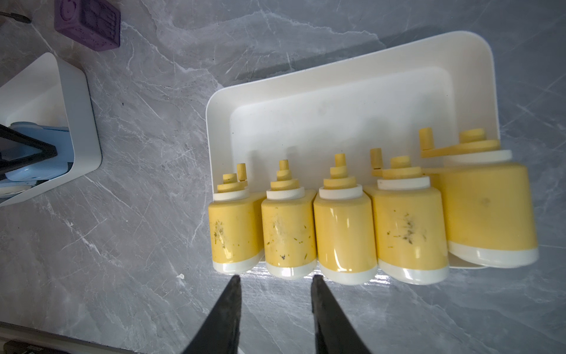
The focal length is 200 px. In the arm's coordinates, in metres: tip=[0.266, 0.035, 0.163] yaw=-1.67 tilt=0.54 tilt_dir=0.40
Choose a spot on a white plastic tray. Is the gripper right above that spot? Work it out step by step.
White plastic tray: at (354, 105)
Going straight down, the gripper lands at: (301, 240)
Offset right in the picture ≈ 0.046 m
Offset up in the picture ≈ 0.124 m
Picture right, in the arm's axes = (cos(yaw), sin(yaw)) = (cos(-1.67), sin(-1.67)) = (-0.099, -0.995)
Picture up, in the arm's axes = (-sin(yaw), cos(yaw)) = (0.995, -0.099)
Move = offset right × picture right + offset up × picture up = 0.046 × (-0.099, -0.995) + 0.124 × (0.995, -0.099) = (0.119, -0.058) m
New position = tip + move = (0.266, 0.035) + (0.119, -0.058) = (0.385, -0.023) m
Distance to move = √(0.119² + (-0.058)²) = 0.132 m
Lined up (within 0.02 m)? 0.132 ≥ 0.02, so no
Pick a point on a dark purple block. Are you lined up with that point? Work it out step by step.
Dark purple block: at (87, 20)
Going straight down, the gripper lands at: (301, 240)
Offset right in the picture ≈ -0.322 m
Offset up in the picture ≈ 0.256 m
Picture right, in the arm's axes = (cos(yaw), sin(yaw)) = (cos(-1.67), sin(-1.67)) = (-0.099, -0.995)
Picture up, in the arm's axes = (-sin(yaw), cos(yaw)) = (0.995, -0.099)
Move = offset right × picture right + offset up × picture up = -0.322 × (-0.099, -0.995) + 0.256 × (0.995, -0.099) = (0.287, 0.295) m
New position = tip + move = (0.266, 0.035) + (0.287, 0.295) = (0.553, 0.330) m
Distance to move = √(0.287² + 0.295²) = 0.412 m
Lined up (within 0.02 m)? 0.412 ≥ 0.02, so no
